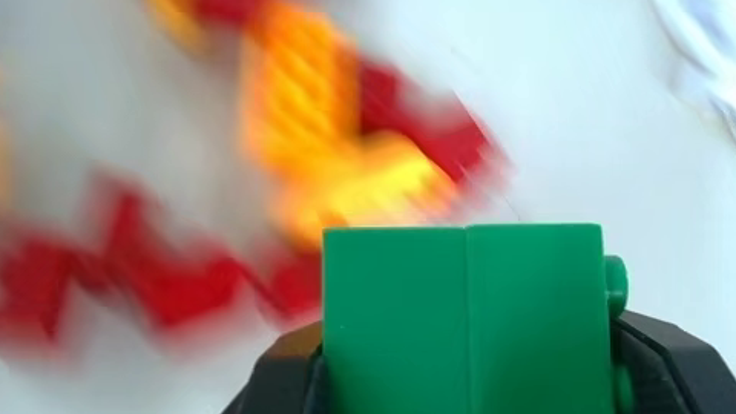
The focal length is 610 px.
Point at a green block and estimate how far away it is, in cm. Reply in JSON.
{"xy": [459, 342], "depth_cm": 8.4}
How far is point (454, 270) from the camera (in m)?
0.09
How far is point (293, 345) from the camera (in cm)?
8.4
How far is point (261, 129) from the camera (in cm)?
18.9
